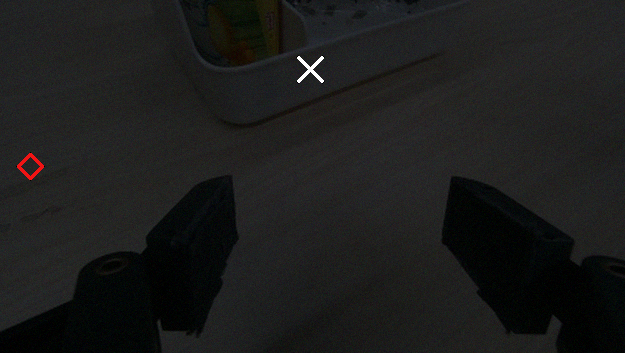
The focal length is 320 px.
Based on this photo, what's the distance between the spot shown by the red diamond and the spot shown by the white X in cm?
17.7 centimetres

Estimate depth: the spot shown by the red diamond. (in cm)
18.7 centimetres

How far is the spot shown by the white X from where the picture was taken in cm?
19.7 centimetres

